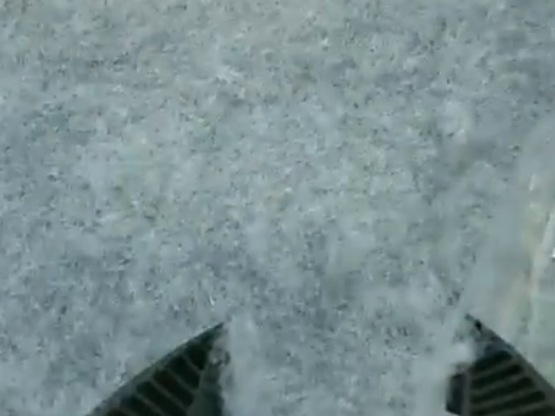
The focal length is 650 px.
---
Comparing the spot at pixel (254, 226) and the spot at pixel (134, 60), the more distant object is the spot at pixel (134, 60).
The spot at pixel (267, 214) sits 17.9 centimetres from the camera.
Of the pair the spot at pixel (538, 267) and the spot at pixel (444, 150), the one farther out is the spot at pixel (444, 150).
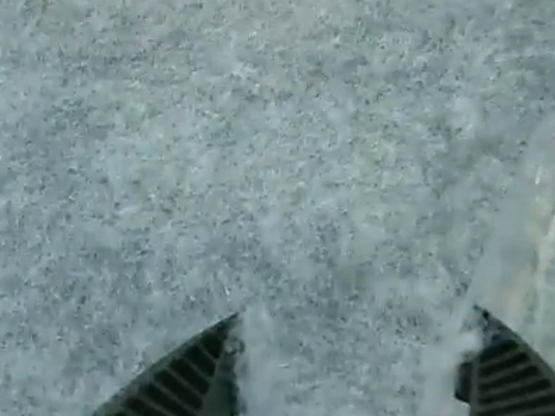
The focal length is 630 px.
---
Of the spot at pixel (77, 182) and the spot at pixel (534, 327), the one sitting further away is the spot at pixel (77, 182).
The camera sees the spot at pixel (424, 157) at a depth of 17.5 centimetres.
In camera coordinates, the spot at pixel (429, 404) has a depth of 15.3 centimetres.
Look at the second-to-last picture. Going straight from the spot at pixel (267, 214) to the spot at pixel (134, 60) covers 7.0 centimetres.
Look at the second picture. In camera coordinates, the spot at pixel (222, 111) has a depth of 19.5 centimetres.
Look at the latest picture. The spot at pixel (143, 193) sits 19.1 centimetres from the camera.
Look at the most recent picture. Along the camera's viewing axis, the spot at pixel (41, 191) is 19.9 centimetres out.
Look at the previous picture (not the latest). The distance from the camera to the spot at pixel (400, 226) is 17.1 centimetres.
